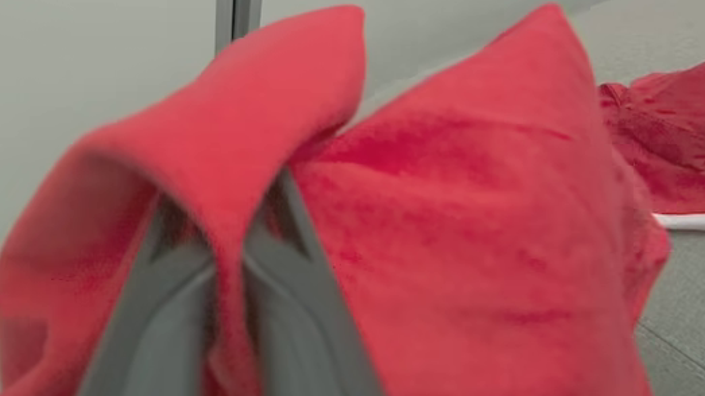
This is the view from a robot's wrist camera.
The red garment at x=461, y=270 appears at a camera distance of 10 cm.
Measured from the camera, the point at x=177, y=7 is 71 cm away.
Measured from the camera, the point at x=432, y=163 is 11 cm away.
The point at x=456, y=140 sits 11 cm from the camera.
The point at x=382, y=132 is at a depth of 11 cm.
Between the point at x=475, y=206 and the point at x=161, y=136, the nearer to the camera turns out to be the point at x=161, y=136.
The camera sees the point at x=178, y=31 at a depth of 73 cm.
